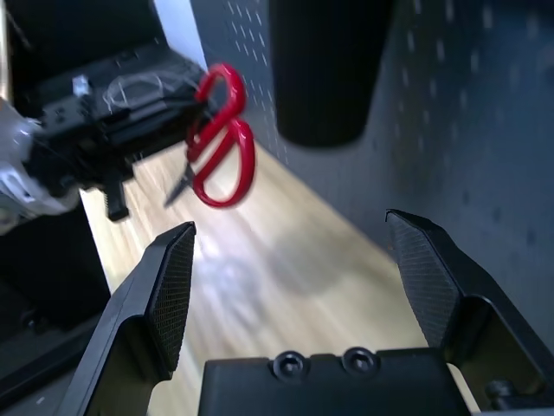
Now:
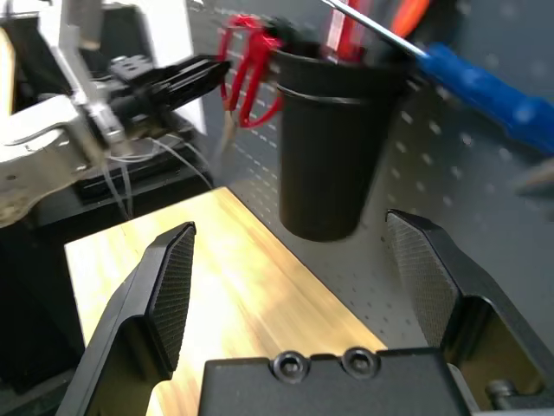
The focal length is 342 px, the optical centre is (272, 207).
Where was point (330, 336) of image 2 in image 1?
[341, 261]
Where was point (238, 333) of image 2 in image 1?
[249, 261]
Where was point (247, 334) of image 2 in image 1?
[258, 263]
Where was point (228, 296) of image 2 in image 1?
[238, 228]
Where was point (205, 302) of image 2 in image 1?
[216, 234]
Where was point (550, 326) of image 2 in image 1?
out of view
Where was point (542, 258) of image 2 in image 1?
out of view
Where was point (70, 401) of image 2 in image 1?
on the gripper
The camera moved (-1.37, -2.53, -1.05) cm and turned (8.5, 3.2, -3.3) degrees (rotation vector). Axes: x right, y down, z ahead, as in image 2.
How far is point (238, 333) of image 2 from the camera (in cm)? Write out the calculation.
Match in image 1: (249, 261)
Lens distortion: small
Corrected for the turn = (249, 261) rotated by (-8.5, -3.2, 3.3) degrees = (224, 313)
Disparity in y = 313 - 333 = -20 px
Pixels from centre = 313 - 207 = 106 px
Depth = (focal length · move down - pixels from centre · move ahead) / disparity = (342 · (-2.53) - 106 · (-1.05)) / (-20) = (-865.26 - (-111.3)) / (-20) = -753.96 / (-20) = 37.7 cm
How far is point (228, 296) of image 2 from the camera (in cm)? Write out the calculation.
Match in image 1: (238, 228)
Lens distortion: small
Corrected for the turn = (238, 228) rotated by (-8.5, -3.2, 3.3) degrees = (215, 277)
Disparity in y = 277 - 296 = -19 px
Pixels from centre = 277 - 207 = 70 px
Depth = (focal length · move down - pixels from centre · move ahead) / disparity = (342 · (-2.53) - 70 · (-1.05)) / (-19) = (-865.26 - (-73.5)) / (-19) = -791.76 / (-19) = 41.7 cm
